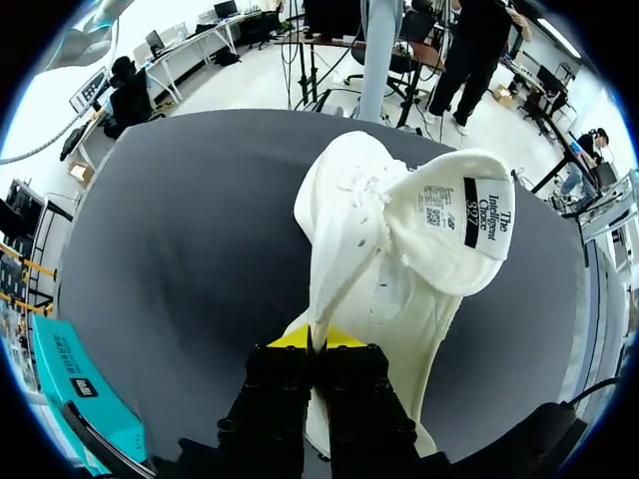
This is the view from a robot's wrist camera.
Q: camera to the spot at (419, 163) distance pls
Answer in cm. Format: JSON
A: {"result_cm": 30.9}
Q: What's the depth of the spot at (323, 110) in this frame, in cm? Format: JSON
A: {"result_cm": 98.0}
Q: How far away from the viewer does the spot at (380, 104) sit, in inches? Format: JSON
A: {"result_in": 26.7}
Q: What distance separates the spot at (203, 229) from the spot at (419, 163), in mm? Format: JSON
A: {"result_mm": 365}
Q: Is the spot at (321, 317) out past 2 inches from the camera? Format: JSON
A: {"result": true}
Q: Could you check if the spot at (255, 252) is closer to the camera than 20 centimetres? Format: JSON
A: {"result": false}
